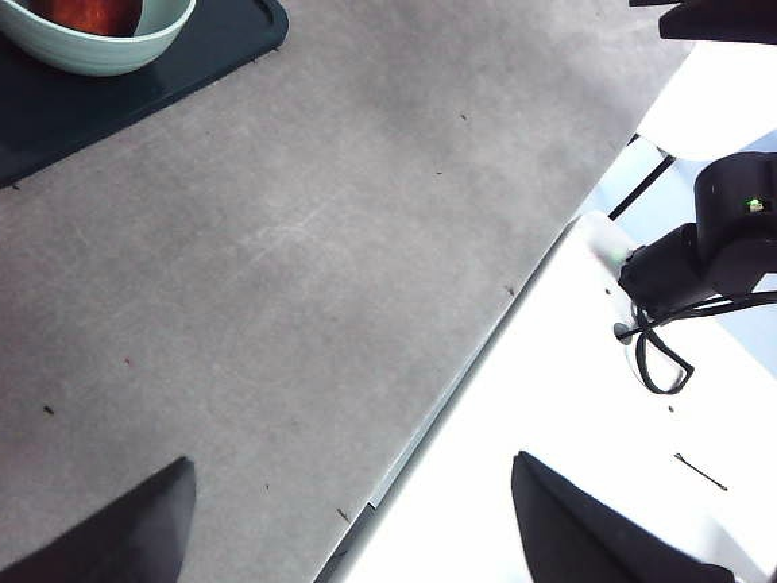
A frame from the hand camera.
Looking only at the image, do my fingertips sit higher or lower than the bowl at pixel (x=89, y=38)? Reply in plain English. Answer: In the image, the fingertips appear lower than the bowl at pixel (x=89, y=38).
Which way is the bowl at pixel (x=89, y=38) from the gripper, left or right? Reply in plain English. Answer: To grasp the bowl at pixel (x=89, y=38), the jaws have to slide left.
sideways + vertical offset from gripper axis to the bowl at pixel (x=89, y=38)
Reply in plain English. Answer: The sideways and vertical offset from the gripper's axis to the bowl at pixel (x=89, y=38) is 13.6 cm left and 9.8 cm up.
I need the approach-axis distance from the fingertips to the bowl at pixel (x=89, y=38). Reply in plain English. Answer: The along-axis distance from the fingertips to the bowl at pixel (x=89, y=38) works out to 23.8 cm.
